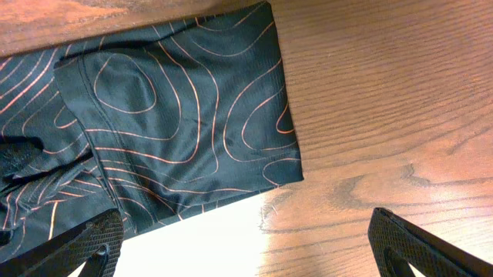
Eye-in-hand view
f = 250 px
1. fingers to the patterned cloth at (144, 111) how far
approx 13.1 centimetres
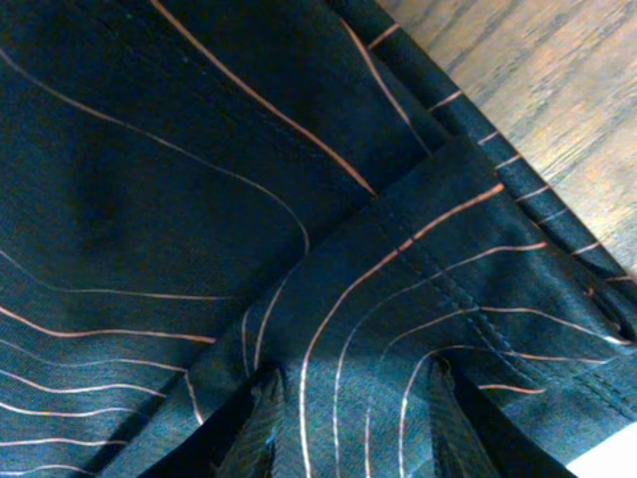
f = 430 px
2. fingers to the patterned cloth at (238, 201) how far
approx 4.9 centimetres
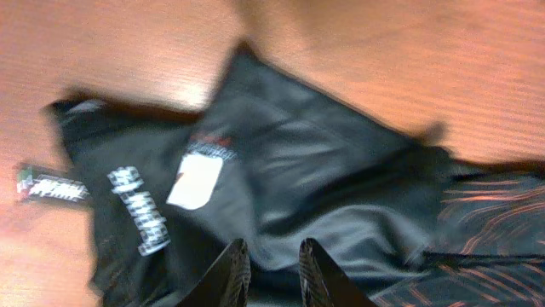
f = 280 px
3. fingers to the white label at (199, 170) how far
approx 9.8 centimetres
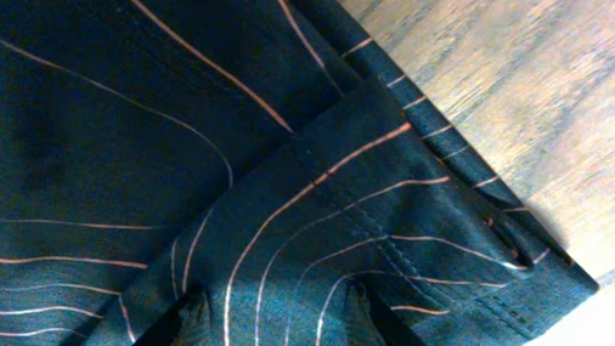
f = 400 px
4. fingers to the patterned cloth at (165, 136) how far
approx 4.9 centimetres
